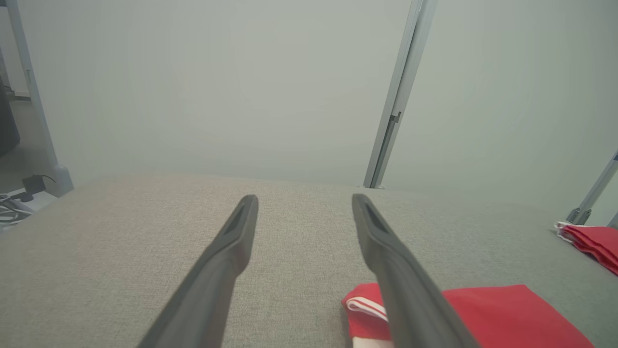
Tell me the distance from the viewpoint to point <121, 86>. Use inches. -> Around 23.2 in.
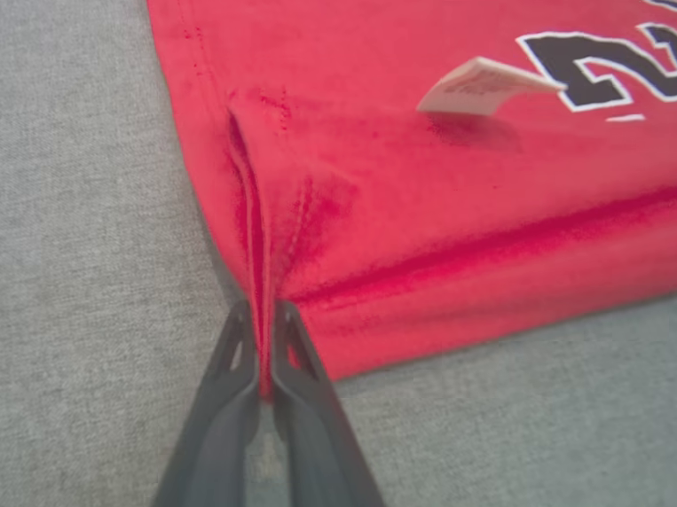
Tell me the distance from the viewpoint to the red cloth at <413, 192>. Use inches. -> Around 5.6 in.
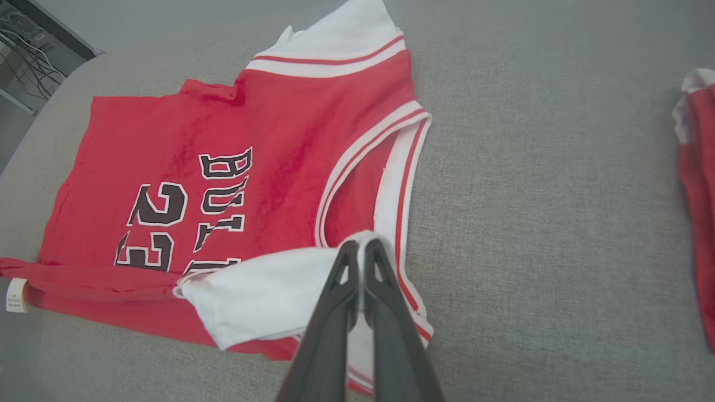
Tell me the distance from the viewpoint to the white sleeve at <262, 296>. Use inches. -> Around 5.5 in.
